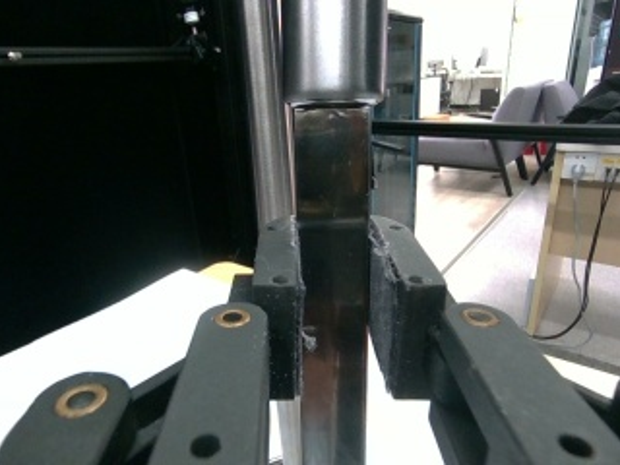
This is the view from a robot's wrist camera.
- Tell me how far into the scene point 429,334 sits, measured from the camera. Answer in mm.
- around 79 millimeters
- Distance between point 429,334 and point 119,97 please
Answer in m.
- around 1.351 meters
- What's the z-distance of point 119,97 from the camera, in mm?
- around 1223 millimeters
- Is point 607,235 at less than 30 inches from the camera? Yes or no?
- no
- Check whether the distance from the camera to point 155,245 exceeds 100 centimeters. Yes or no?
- yes
